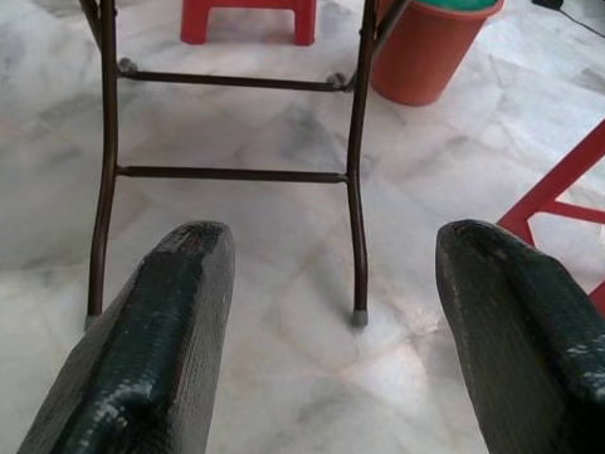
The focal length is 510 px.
Q1. Report the point-to-point distance between the surface at 479,276 and the surface at 449,311. Answer in centimetres. Roughly is fine. Answer in JSON.
A1. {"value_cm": 2}

Q2. I'd like the distance from the camera to the surface at 425,418. Answer in centimetres. Roughly is fine. Answer in JSON.
A2. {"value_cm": 75}

Q3. What is the depth value of the surface at 311,453 in centimetres? Roughly is fine. Answer in JSON.
A3. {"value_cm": 70}

Q4. How much greater is the camera distance to the surface at 107,208 than to the surface at 479,276 in centimetres? Roughly is fine. Answer in JSON.
A4. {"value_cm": 66}

Q5. If I'm looking through this camera, how far away is the surface at 449,311 in centimetres? Roughly is fine. Answer in JSON.
A5. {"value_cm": 10}

